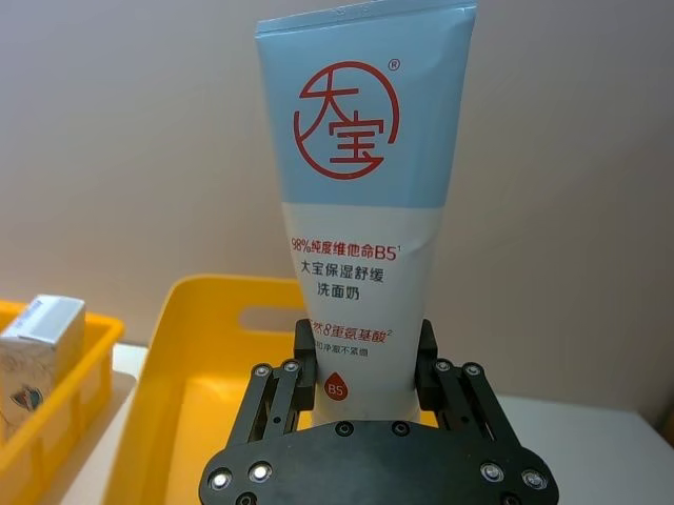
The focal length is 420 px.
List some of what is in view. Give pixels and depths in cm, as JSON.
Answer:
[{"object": "tube", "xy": [363, 189], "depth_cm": 13.8}]

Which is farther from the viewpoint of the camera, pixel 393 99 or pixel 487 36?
pixel 487 36

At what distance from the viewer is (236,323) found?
0.409 m

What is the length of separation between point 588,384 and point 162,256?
50.6 centimetres

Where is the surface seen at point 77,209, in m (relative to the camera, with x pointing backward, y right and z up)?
(-0.399, -0.255, 0.042)

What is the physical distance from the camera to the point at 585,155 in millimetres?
392

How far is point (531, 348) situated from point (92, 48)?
0.530 meters

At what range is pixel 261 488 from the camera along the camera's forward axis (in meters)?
0.105

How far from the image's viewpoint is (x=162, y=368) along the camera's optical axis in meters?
0.315

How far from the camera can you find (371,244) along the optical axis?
0.141m

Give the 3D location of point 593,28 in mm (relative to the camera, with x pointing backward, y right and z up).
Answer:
(-352, 219, 193)

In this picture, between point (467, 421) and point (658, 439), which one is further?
point (658, 439)

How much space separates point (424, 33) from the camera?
0.395 ft

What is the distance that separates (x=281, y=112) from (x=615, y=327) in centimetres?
48.0

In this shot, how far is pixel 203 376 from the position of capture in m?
0.416

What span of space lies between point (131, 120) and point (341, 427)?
35.7 centimetres

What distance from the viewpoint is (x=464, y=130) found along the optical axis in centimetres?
38.5
